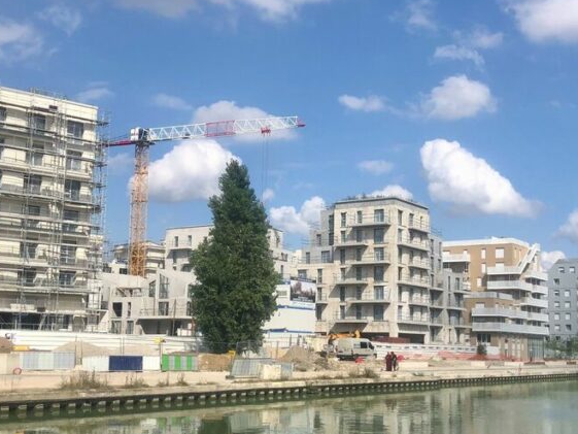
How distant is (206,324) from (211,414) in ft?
78.8

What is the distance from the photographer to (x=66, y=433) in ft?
125

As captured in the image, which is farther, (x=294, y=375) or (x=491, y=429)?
(x=294, y=375)

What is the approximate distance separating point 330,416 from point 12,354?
21755 mm

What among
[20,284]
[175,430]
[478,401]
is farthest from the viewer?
[20,284]

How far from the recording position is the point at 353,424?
44.4m

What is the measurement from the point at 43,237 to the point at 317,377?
32192mm

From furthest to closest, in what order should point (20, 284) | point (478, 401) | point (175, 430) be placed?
point (20, 284), point (478, 401), point (175, 430)

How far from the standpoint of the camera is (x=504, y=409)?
5612cm

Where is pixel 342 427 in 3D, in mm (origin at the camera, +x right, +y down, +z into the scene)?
(2930, 11471, 42818)

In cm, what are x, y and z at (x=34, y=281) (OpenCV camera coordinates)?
(-2470, 634, 7794)

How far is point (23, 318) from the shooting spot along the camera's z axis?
255 ft

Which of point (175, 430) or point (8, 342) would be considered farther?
point (8, 342)

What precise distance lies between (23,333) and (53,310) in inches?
350

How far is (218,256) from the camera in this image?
2868 inches

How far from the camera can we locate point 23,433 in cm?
3747

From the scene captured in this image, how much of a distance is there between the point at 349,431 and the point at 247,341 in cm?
3205

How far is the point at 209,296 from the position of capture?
7197cm

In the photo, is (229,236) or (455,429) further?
(229,236)

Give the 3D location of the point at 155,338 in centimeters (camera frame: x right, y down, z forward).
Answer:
(-1276, 1163, 7593)

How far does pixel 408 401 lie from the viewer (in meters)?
62.5

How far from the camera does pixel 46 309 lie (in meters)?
77.6

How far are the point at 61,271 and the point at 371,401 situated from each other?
118ft
